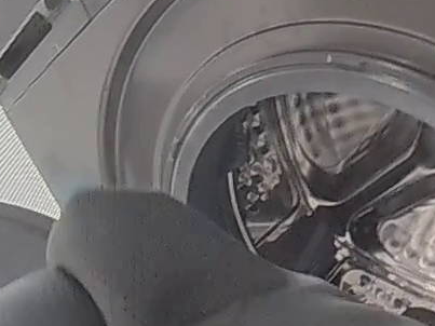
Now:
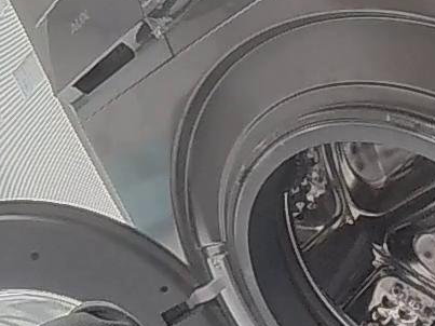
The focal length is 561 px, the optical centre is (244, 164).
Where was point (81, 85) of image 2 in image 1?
[1, 69]
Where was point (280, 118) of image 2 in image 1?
[211, 76]
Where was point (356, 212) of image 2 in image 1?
[314, 201]
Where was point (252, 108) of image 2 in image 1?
[179, 70]
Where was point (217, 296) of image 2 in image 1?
hidden
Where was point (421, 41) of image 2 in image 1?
out of view
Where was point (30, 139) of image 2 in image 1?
out of view
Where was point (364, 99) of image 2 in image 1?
[304, 43]
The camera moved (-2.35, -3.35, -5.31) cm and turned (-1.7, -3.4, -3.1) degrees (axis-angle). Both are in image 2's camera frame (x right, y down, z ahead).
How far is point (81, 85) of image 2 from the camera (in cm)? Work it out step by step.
In image 1: (1, 69)
Lens distortion: too large to triangulate
Depth: about 56.0 cm
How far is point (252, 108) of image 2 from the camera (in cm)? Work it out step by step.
In image 1: (179, 70)
Lens distortion: small
With the camera's turn undone = (179, 70) rotated by (1.7, 3.4, 3.1) degrees = (218, 51)
Parallax in y = 51 - 108 = -57 px
Pixels from centre = 51 - 164 = -113 px
Depth = (focal length * move down - pixels from centre * move ahead) / parallax = (561 * (-3.35) - (-113) * (-5.31)) / (-57) = (-1879.35 - 600.03) / (-57) = -2479.38 / (-57) = 43.5 cm
